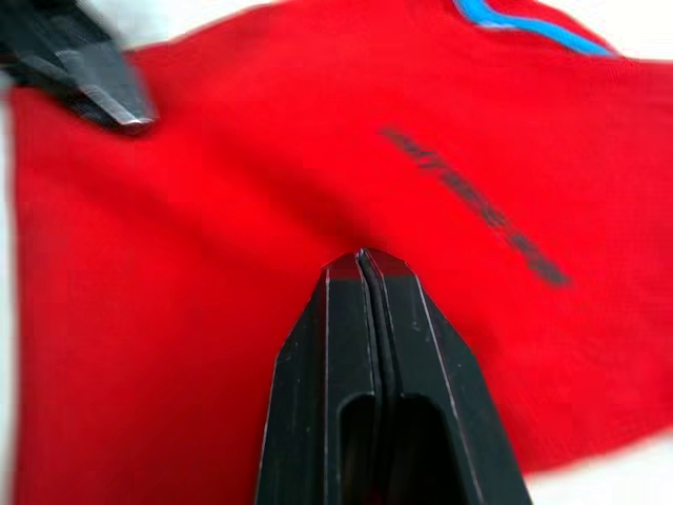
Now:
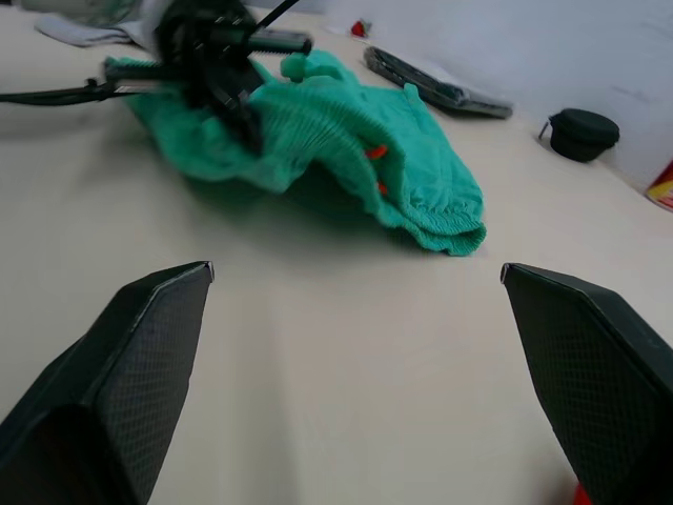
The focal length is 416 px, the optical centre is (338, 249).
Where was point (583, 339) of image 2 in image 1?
on the gripper
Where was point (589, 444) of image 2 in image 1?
on the gripper
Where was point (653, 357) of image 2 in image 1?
on the gripper
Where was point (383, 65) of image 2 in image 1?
out of view
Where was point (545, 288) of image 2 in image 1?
on the gripper
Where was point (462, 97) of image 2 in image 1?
out of view
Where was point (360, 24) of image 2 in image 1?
out of view
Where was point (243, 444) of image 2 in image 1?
out of view
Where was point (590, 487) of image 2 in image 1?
on the gripper
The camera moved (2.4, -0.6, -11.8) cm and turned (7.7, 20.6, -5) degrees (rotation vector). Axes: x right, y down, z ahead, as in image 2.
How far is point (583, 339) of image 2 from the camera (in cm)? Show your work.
In image 1: it moves with the camera, so can't triangulate
Depth by eye ~ 6.9 cm
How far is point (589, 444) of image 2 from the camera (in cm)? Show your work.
In image 1: it moves with the camera, so can't triangulate
Depth by eye ~ 6.8 cm
